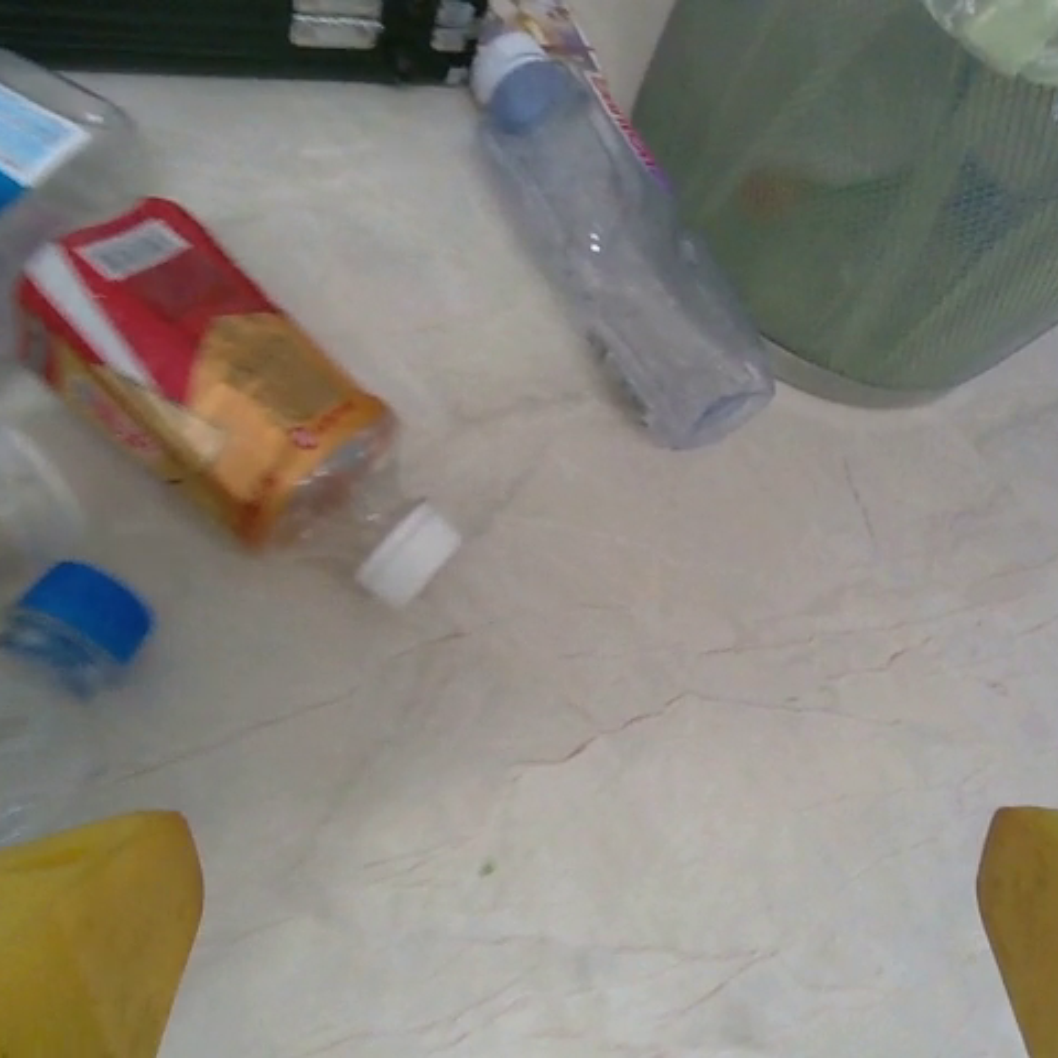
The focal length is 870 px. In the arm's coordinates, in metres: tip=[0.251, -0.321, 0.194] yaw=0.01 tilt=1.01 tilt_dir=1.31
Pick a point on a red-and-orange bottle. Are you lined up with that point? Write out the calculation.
Red-and-orange bottle: pixel (197, 397)
Where the gripper would land if lowered vertically: (341, 944)
Gap right in the image ≈ -0.061 m
Gap up in the image ≈ 0.126 m
Image right, in the arm's axes = (cos(yaw), sin(yaw)) = (cos(0.01), sin(0.01)) = (1.000, 0.010)
Image up, in the arm's axes = (-sin(yaw), cos(yaw)) = (-0.010, 1.000)
Move = gap right × image right + gap up × image up = -0.061 × (1.000, 0.010) + 0.126 × (-0.010, 1.000) = (-0.062, 0.125) m
New position = tip + move = (0.251, -0.321) + (-0.062, 0.125) = (0.189, -0.196) m
Length of the move = √((-0.062)² + 0.125²) = 0.140 m
Lined up (within 0.02 m)? 0.140 ≥ 0.02, so no
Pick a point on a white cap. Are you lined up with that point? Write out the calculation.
White cap: pixel (406, 552)
Where the gripper would land if lowered vertically: (341, 944)
Gap right in the image ≈ 0.000 m
Gap up in the image ≈ 0.099 m
Image right, in the arm's axes = (cos(yaw), sin(yaw)) = (cos(0.01), sin(0.01)) = (1.000, 0.010)
Image up, in the arm's axes = (-sin(yaw), cos(yaw)) = (-0.010, 1.000)
Move = gap right × image right + gap up × image up = 0.000 × (1.000, 0.010) + 0.099 × (-0.010, 1.000) = (-0.001, 0.099) m
New position = tip + move = (0.251, -0.321) + (-0.001, 0.099) = (0.250, -0.222) m
Length of the move = √((-0.001)² + 0.099²) = 0.099 m
Lined up (within 0.02 m)? 0.099 ≥ 0.02, so no
